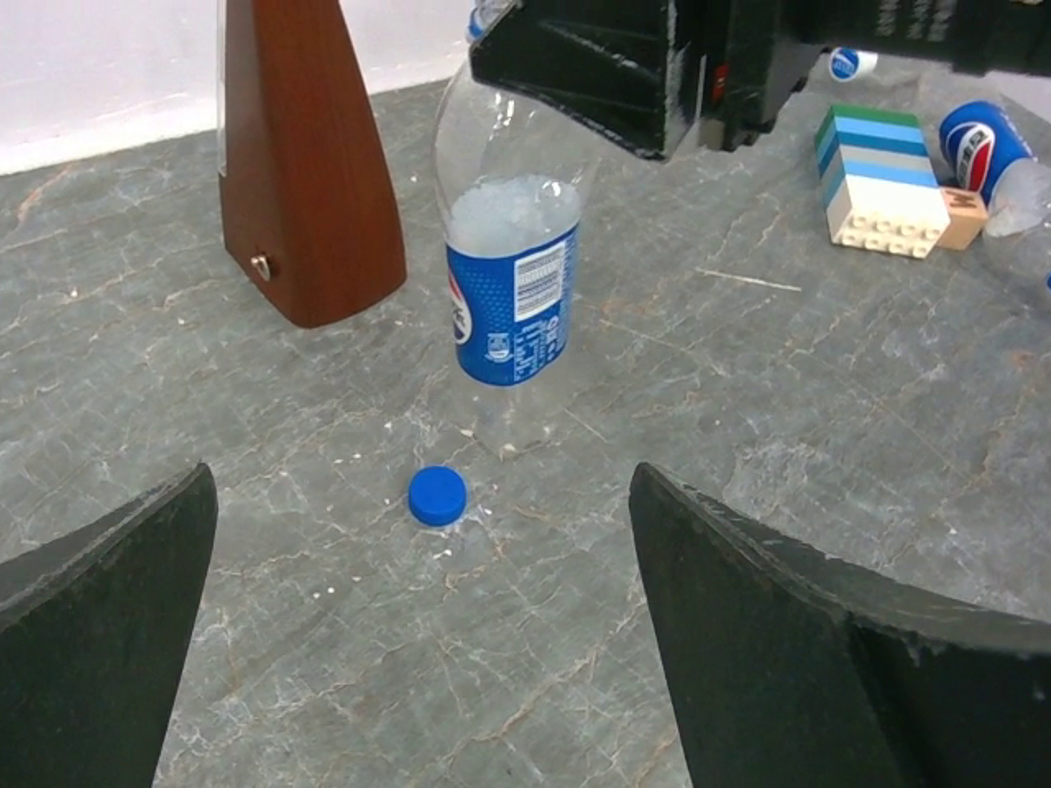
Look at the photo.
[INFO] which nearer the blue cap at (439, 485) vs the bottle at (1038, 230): The blue cap
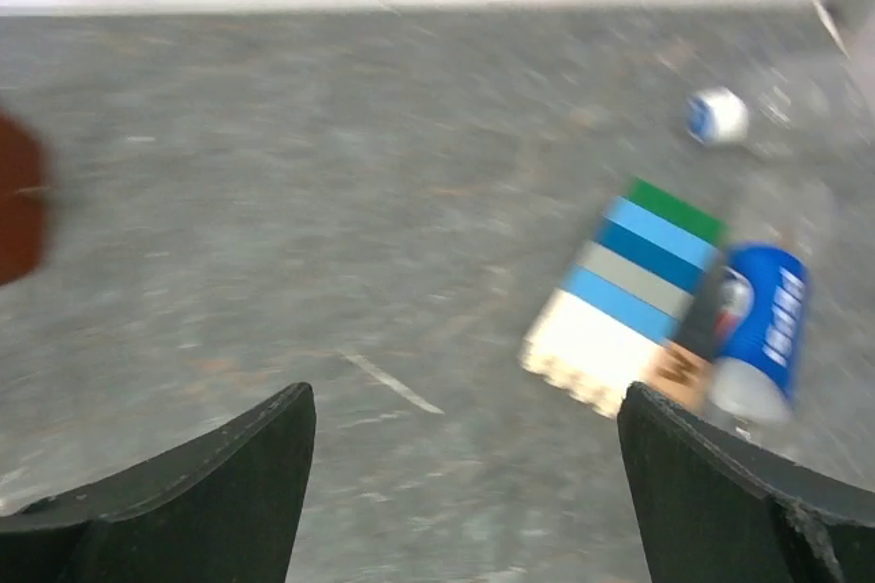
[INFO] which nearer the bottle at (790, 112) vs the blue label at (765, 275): The blue label
